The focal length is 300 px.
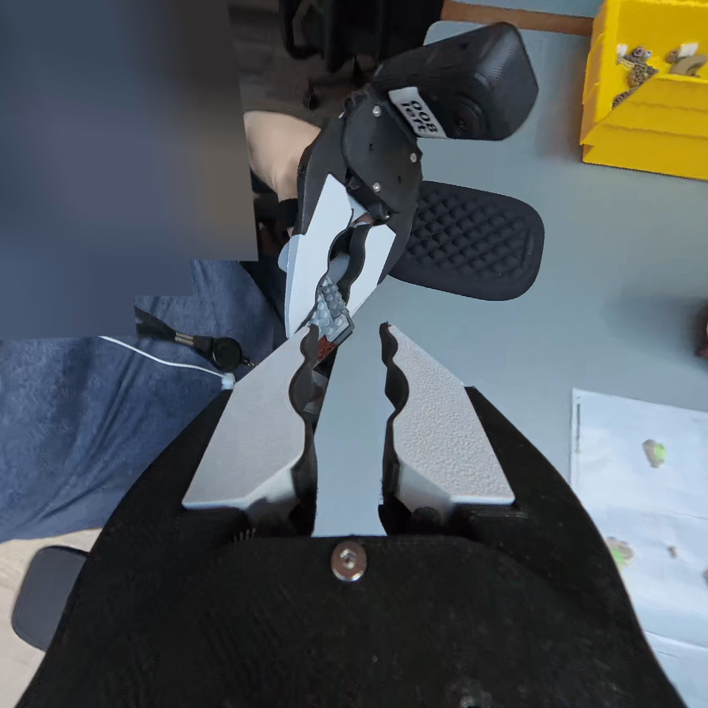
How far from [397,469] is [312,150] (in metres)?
0.18

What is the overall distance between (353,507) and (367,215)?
25.9 cm

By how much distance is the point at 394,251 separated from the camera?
0.734 ft

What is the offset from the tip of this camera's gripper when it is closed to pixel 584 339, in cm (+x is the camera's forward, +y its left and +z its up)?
(15.8, -24.3, 0.2)

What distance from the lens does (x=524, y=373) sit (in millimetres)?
306

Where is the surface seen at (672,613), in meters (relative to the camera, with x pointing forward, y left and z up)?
(0.244, -0.261, -0.214)

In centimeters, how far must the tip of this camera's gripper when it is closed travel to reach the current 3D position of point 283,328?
25.6

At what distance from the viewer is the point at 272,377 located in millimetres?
99

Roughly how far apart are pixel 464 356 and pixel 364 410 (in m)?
0.12

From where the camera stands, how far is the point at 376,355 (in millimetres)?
320

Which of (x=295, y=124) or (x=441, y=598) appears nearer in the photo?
(x=441, y=598)

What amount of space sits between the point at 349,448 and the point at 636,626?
262mm

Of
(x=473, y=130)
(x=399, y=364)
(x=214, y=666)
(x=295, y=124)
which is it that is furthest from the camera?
(x=295, y=124)

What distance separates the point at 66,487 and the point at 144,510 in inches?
9.84

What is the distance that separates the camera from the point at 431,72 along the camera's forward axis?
0.15 meters

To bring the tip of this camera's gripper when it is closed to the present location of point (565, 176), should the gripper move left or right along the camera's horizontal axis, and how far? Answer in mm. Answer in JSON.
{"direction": "right", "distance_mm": 257}

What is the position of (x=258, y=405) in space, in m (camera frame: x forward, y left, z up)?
(0.088, 0.028, -0.015)

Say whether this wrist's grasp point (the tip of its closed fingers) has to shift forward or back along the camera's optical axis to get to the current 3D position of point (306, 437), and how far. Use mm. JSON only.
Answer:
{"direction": "back", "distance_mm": 76}

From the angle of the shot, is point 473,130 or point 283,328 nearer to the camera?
point 473,130

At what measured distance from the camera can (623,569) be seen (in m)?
0.26

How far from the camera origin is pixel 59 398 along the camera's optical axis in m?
0.20

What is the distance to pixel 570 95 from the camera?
0.39 m

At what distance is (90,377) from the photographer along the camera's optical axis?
213 mm

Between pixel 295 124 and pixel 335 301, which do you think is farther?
pixel 295 124

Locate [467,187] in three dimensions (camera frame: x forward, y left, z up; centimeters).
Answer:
(34.2, -13.1, 19.2)

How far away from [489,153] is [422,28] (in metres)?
0.68

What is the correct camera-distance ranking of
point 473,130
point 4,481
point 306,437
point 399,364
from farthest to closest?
point 4,481 > point 473,130 > point 399,364 > point 306,437
